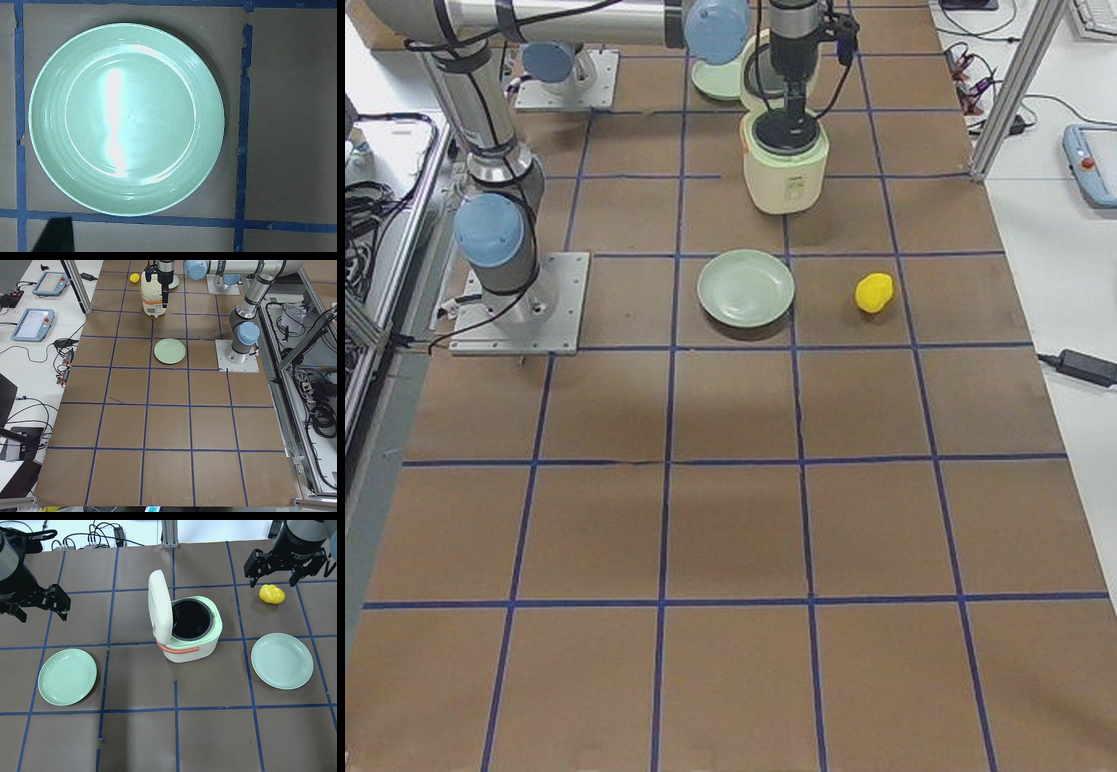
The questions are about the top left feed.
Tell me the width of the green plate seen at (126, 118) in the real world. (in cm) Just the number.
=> 20.7
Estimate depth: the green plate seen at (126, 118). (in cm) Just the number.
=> 48.3
